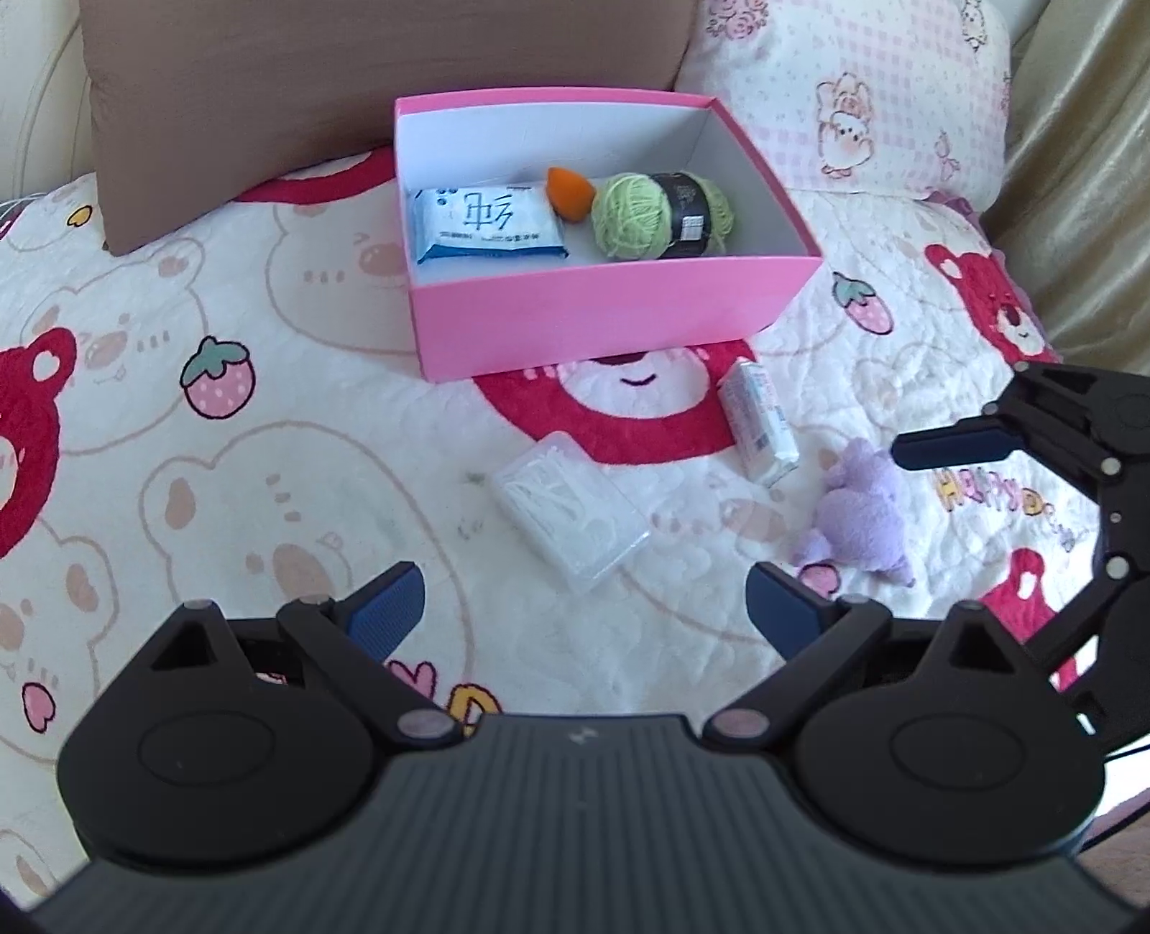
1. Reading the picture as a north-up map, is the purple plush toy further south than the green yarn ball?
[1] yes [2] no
[1]
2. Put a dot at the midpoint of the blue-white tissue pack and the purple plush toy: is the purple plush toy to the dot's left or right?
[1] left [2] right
[2]
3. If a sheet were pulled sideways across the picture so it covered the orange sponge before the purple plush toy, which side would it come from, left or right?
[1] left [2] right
[1]
